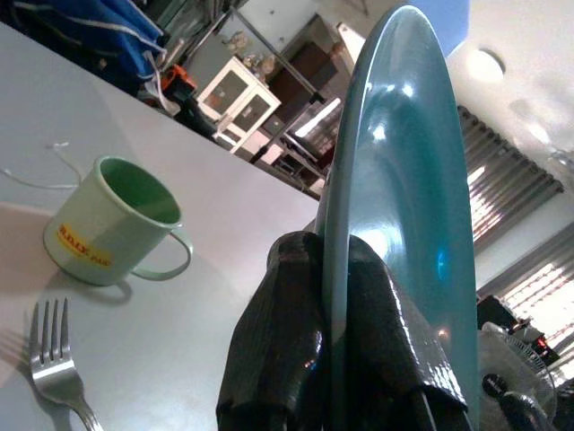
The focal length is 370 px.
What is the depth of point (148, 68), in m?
0.797
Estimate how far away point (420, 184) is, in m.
0.196
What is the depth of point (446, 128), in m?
0.198
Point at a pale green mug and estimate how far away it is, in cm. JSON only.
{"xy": [113, 225], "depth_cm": 27.1}
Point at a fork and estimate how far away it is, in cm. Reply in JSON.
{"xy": [58, 365], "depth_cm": 22.2}
